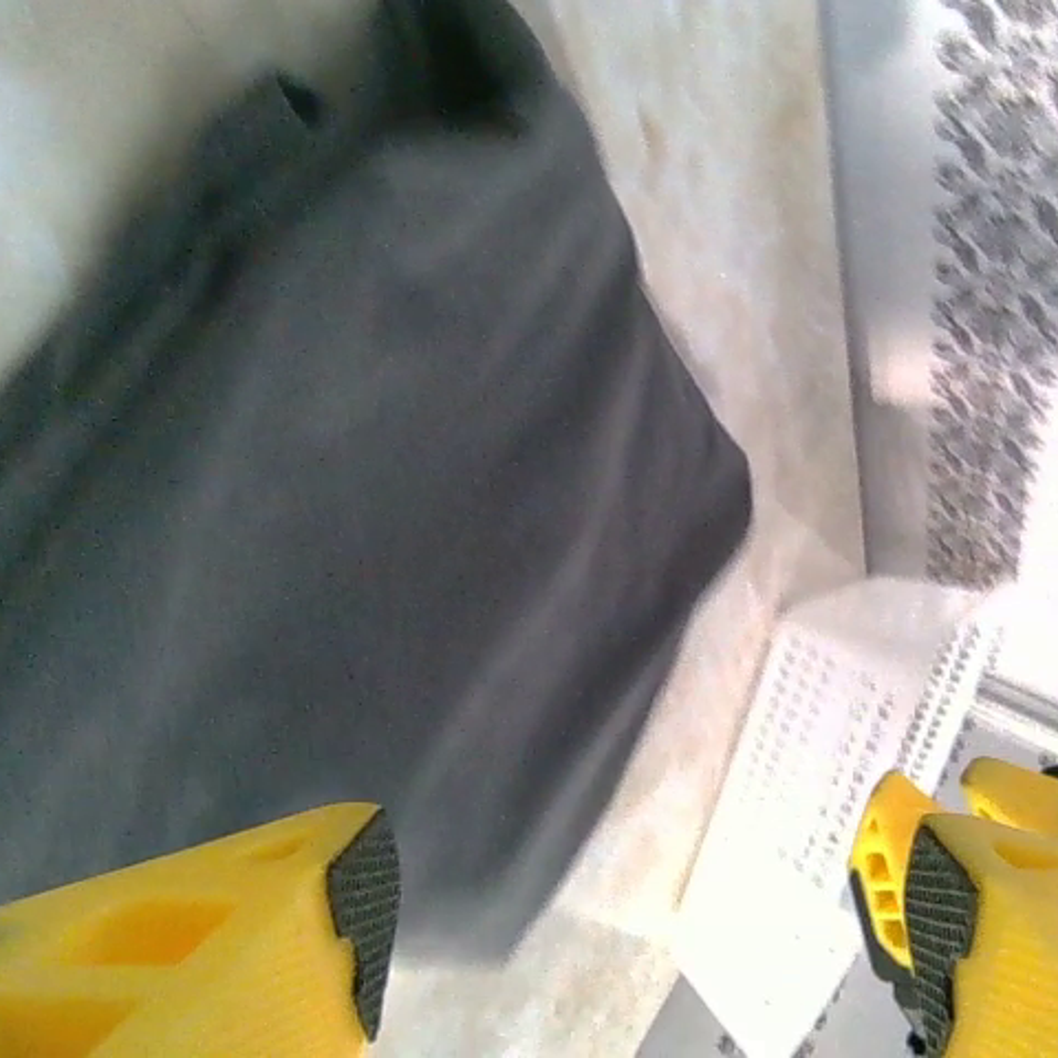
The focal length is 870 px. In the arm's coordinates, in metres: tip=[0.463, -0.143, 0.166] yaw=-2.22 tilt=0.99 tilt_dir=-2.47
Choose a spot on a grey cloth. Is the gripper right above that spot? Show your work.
Grey cloth: pixel (358, 505)
Going straight down, the gripper lands at: (38, 469)
Gap right in the image ≈ 0.051 m
Gap up in the image ≈ -0.033 m
Image right, in the arm's axes = (cos(yaw), sin(yaw)) = (cos(-2.22), sin(-2.22)) = (-0.605, -0.797)
Image up, in the arm's axes = (-sin(yaw), cos(yaw)) = (0.797, -0.605)
Move = gap right × image right + gap up × image up = 0.051 × (-0.605, -0.797) + (-0.033) × (0.797, -0.605) = (-0.057, -0.021) m
New position = tip + move = (0.463, -0.143) + (-0.057, -0.021) = (0.406, -0.164) m
Distance to move = √((-0.057)² + (-0.021)²) = 0.061 m
Lined up (within 0.02 m)? 0.061 ≥ 0.02, so no
